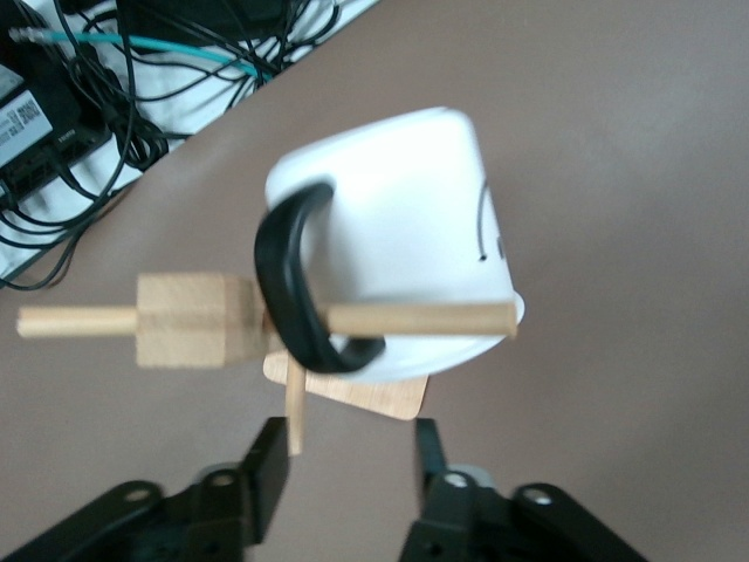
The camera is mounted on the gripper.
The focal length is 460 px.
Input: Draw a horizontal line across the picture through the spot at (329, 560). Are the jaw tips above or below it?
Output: above
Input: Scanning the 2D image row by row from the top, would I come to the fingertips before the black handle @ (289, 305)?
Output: no
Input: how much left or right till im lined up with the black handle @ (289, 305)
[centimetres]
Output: left 1.5
